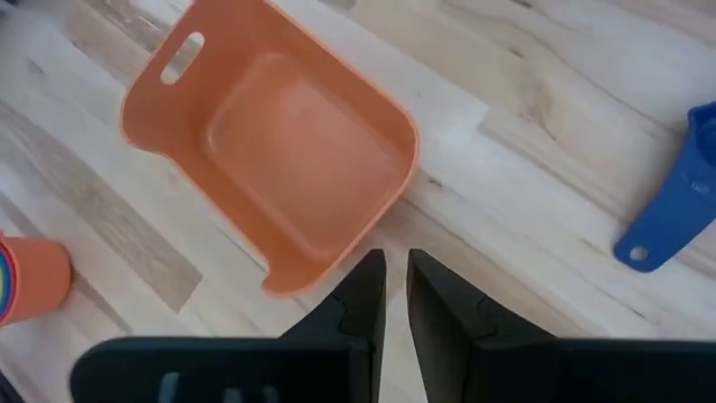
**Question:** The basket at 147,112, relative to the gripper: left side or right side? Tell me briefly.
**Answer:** That's left.

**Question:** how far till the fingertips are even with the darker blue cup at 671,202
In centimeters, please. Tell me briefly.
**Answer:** Something like 12.6cm.

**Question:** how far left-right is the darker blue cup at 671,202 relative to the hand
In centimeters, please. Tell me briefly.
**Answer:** Roughly 19.2cm to the right for the darker blue cup at 671,202.

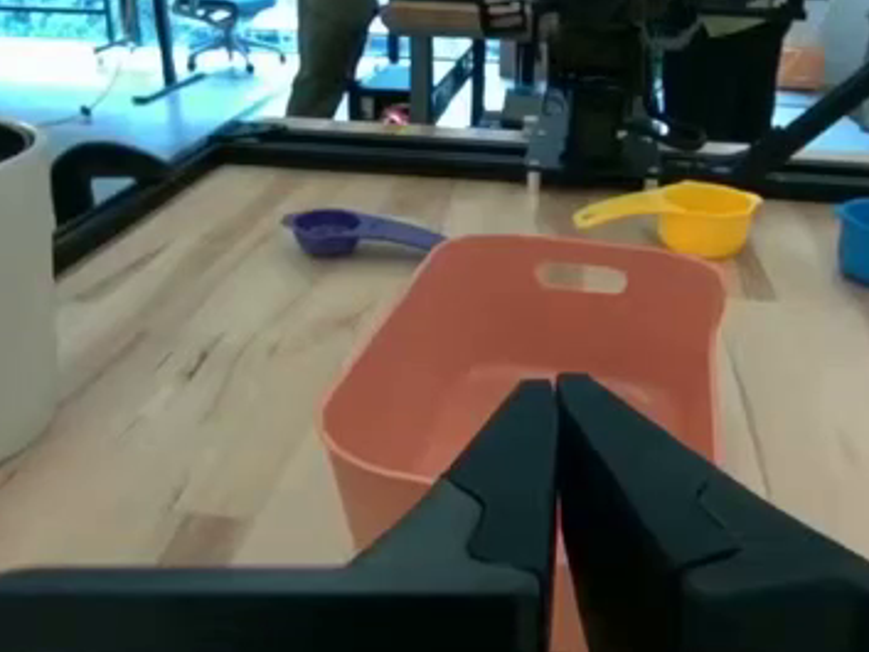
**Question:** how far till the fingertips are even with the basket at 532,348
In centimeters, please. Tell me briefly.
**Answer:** Something like 30.7cm.

